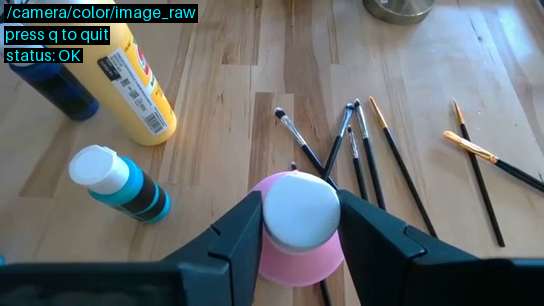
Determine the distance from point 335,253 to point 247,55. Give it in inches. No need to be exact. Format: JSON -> {"value_in": 11}
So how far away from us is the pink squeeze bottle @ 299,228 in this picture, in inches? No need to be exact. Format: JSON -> {"value_in": 4}
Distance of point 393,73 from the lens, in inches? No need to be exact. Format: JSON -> {"value_in": 13}
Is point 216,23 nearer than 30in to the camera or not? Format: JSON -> {"value": true}
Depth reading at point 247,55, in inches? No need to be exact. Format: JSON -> {"value_in": 13}
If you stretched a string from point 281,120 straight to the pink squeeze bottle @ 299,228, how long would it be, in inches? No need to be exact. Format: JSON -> {"value_in": 8}
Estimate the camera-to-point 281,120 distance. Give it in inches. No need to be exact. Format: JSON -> {"value_in": 12}
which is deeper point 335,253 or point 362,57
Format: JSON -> {"value": "point 362,57"}
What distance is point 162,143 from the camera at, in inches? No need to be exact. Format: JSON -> {"value_in": 11}
